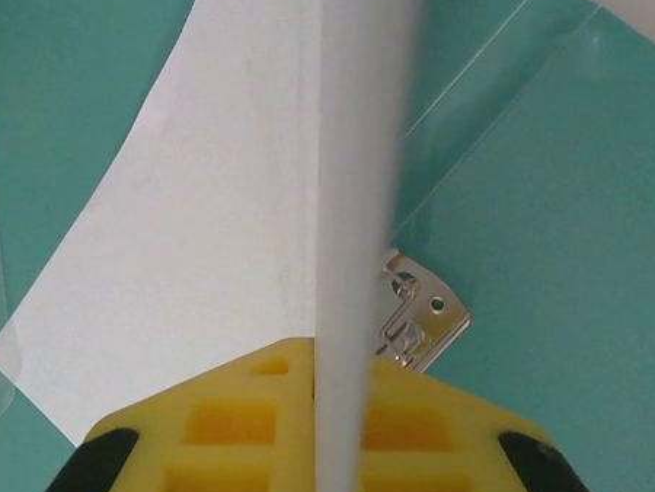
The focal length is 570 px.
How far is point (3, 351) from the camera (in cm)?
22.4
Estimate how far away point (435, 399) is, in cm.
7.0
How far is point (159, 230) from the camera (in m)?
0.21
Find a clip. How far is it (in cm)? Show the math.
Location: (425, 316)
Endpoints: (377, 295), (450, 343)
Apparent size = √((450 - 377)² + (343 - 295)²) = 87 px
Physical size ≈ 2.8 cm
Distance from the camera = focal length · physical size / apparent size = 570 · 2.8 / 87 = 18.3 cm
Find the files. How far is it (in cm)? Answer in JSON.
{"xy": [224, 192], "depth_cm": 21.1}
